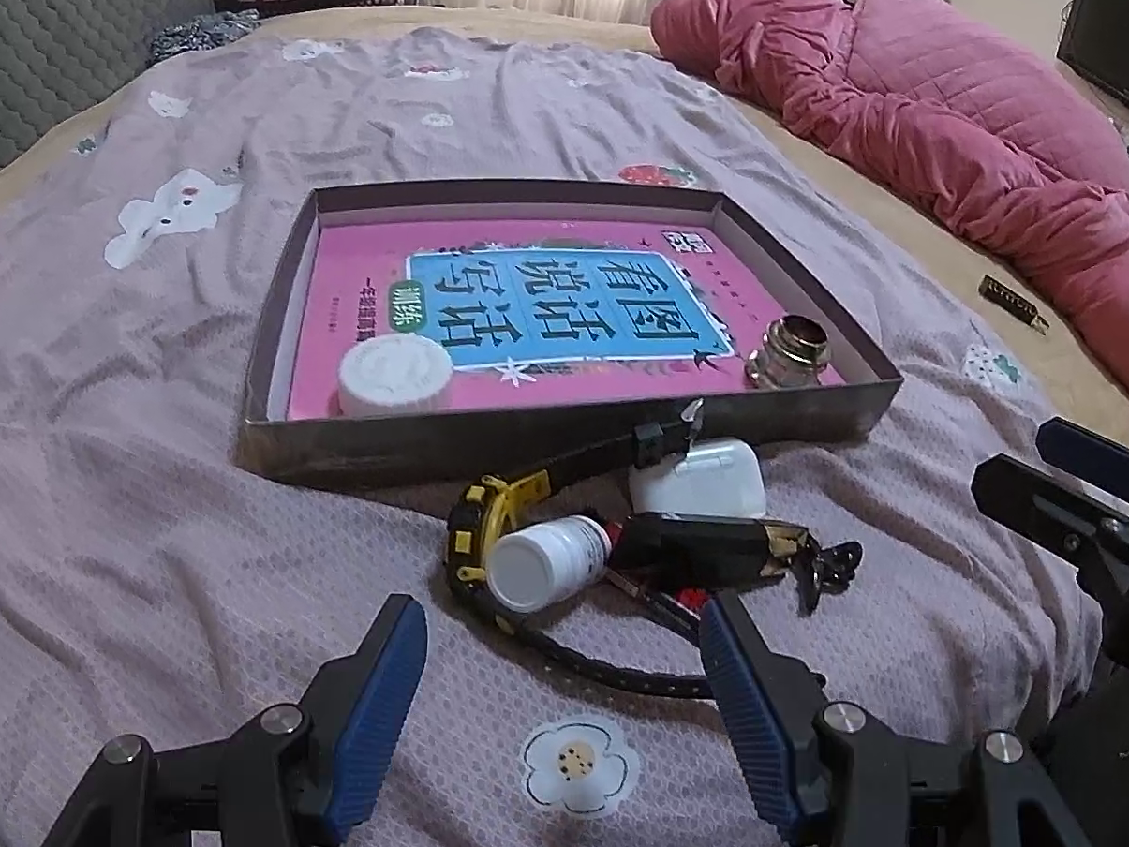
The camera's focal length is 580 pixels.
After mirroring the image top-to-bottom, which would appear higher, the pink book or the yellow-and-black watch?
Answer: the yellow-and-black watch
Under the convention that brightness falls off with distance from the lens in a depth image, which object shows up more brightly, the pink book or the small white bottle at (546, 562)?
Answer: the small white bottle
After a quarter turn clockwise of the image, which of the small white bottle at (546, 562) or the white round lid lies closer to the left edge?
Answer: the small white bottle
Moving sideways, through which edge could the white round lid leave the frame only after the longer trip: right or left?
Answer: right
